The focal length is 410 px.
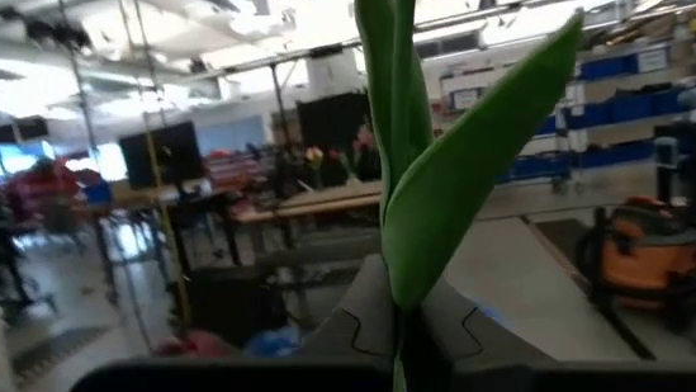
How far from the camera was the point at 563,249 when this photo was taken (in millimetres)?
3394

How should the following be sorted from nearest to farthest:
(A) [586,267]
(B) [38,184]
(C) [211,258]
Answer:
(A) [586,267]
(C) [211,258]
(B) [38,184]

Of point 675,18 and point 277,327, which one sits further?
point 675,18

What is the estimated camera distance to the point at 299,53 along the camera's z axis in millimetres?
5156

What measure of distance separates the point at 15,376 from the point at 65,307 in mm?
1348

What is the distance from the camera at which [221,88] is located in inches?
206.05

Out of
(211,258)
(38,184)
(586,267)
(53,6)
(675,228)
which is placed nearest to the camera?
(675,228)

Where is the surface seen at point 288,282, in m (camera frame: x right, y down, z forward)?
(-0.430, 0.626, 2.993)

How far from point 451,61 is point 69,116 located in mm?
4643

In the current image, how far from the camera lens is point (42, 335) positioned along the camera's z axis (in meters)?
3.477

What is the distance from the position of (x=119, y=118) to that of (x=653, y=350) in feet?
17.599

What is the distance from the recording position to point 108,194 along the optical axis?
12.011 ft

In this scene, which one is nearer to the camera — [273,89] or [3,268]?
[3,268]

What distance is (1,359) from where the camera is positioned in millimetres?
2442

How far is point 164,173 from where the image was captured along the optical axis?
2.801m

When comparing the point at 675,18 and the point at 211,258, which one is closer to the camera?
the point at 211,258

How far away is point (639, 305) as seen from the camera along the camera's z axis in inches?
86.16

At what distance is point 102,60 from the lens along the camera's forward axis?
15.679ft

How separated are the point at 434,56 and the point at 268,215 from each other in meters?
3.723

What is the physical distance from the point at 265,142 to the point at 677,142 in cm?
415.2

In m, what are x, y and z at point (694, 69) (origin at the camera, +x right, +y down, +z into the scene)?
(3.813, -1.396, 4.442)

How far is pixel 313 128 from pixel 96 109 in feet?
10.218

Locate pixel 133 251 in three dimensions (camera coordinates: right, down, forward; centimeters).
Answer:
(-230.4, 60.2, 445.6)
